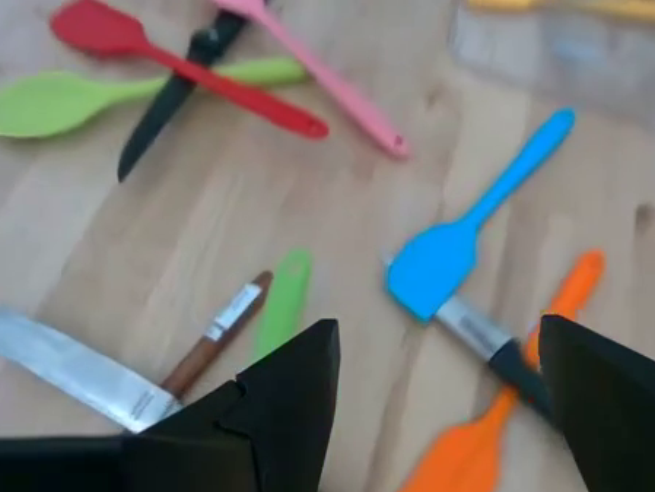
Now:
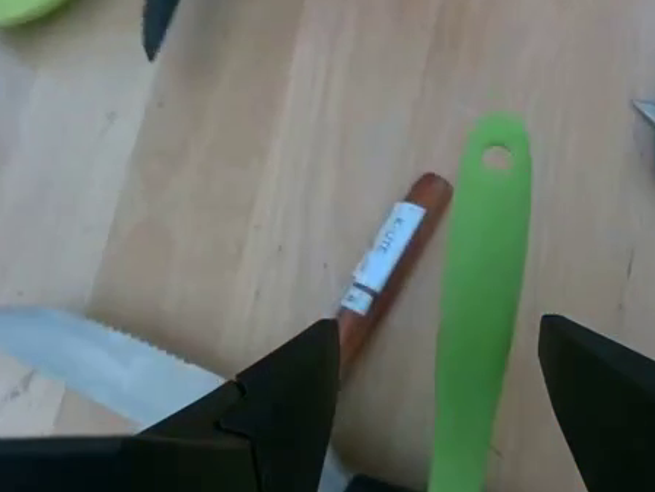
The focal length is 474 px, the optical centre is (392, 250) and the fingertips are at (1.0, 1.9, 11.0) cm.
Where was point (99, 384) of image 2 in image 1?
[41, 362]
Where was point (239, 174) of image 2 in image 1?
[155, 254]
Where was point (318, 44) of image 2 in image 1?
[221, 189]
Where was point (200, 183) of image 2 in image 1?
[129, 254]
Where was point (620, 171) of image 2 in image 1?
[366, 285]
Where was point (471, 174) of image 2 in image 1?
[283, 275]
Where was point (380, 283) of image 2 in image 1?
[228, 325]
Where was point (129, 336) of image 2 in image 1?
[68, 334]
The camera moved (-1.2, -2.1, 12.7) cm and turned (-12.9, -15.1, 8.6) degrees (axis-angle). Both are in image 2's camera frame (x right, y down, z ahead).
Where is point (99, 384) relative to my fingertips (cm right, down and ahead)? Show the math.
Match in image 1: (41, 362)
Lens distortion: small
Corrected for the turn = (41, 362) rotated by (12.9, 15.1, -8.6) degrees = (223, 280)
Shift in x = 223 − 99 = 124 px
Pixels from centre = 223 − 392 = -169 px
Depth = (focal length × move right − pixels from centre × move ahead) ÷ shift = (474 × (-1.2) − (-169) × 12.7) ÷ 124 = (-568.8 − (-2146.3)) ÷ 124 = 1577.5 ÷ 124 = 12.7 cm
Right of the camera = (x − centre x) × depth ÷ focal length = (99 − 392) × 12.7 ÷ 474 = -7.9 cm
Down from the camera = (y − centre y) × depth ÷ focal length = (384 − 250) × 12.7 ÷ 474 = 3.6 cm
From the fingertips = (right, down, depth) − fingertips = (-7.9, 3.6, 12.7) − (1.0, 1.9, 11.0) = (-8.9, 1.7, 1.7) cm
Between the fingers? no
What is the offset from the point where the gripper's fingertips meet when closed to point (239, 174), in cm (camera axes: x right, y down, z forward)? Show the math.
Match in image 1: (155, 254)
Lens distortion: small
Corrected for the turn = (155, 254) rotated by (12.9, 15.1, -8.6) degrees = (289, 174)
Shift in x = 289 − 239 = 50 px
Pixels from centre = 289 − 392 = -103 px
Depth = (focal length × move right − pixels from centre × move ahead) ÷ shift = (474 × (-1.2) − (-103) × 12.7) ÷ 50 = (-568.8 − (-1308.1)) ÷ 50 = 739.3 ÷ 50 = 14.8 cm
Right of the camera = (x − centre x) × depth ÷ focal length = (239 − 392) × 14.8 ÷ 474 = -4.8 cm
Down from the camera = (y − centre y) × depth ÷ focal length = (174 − 250) × 14.8 ÷ 474 = -2.4 cm
From the fingertips = (right, down, depth) − fingertips = (-4.8, -2.4, 14.8) − (1.0, 1.9, 11.0) = (-5.8, -4.3, 3.8) cm
Between the fingers? no
